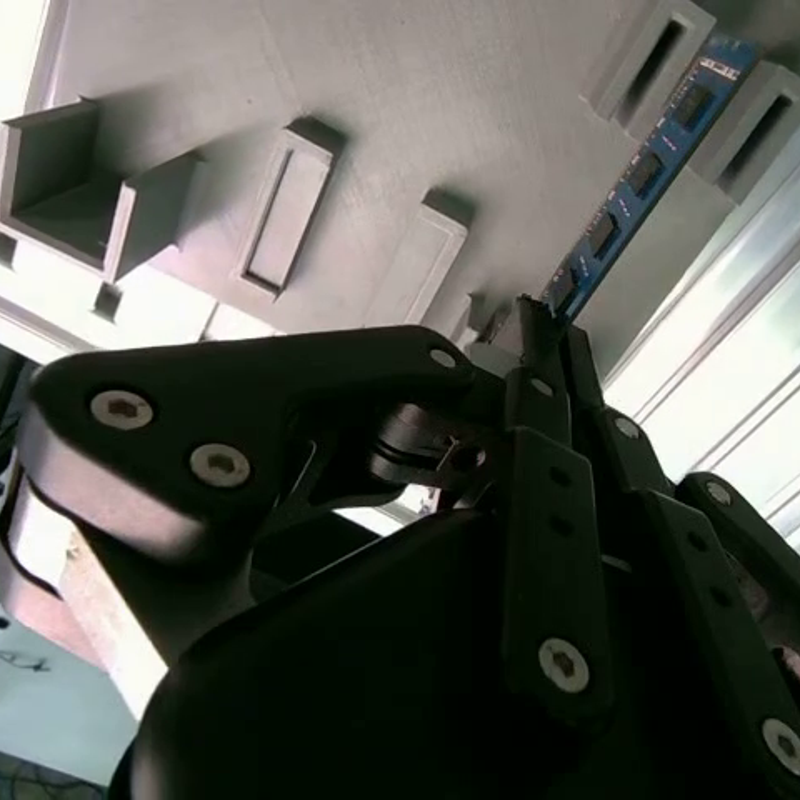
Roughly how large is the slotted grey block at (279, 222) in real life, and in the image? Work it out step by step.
Physical span ≈ 5.9 cm
Edge pixels: (255, 285), (318, 122)
Apparent span = √((318 - 255)² + (285 - 122)²) = 175 px
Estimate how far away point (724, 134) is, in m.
0.18
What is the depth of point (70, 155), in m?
0.20
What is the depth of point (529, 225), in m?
0.22
